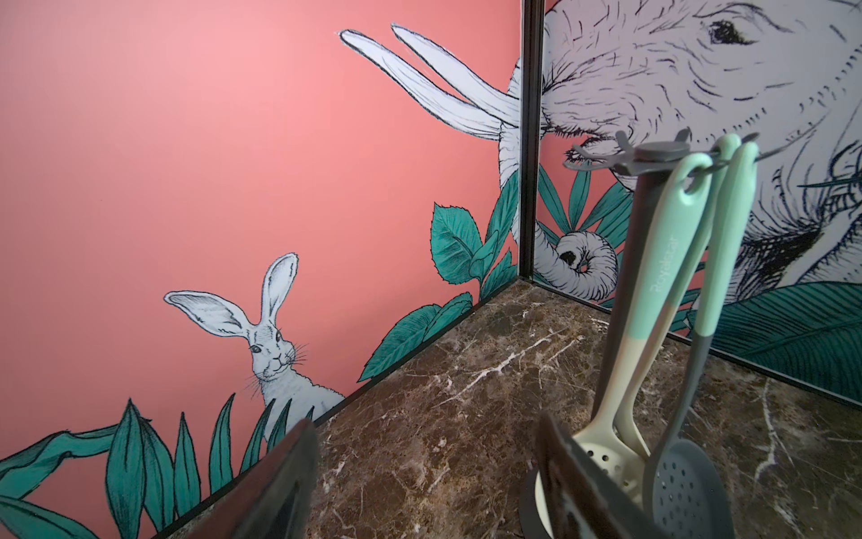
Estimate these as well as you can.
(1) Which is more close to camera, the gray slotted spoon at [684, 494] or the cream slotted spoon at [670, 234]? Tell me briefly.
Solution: The closer one is the cream slotted spoon.
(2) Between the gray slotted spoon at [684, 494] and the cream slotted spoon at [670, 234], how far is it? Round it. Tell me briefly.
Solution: 10 inches or so.
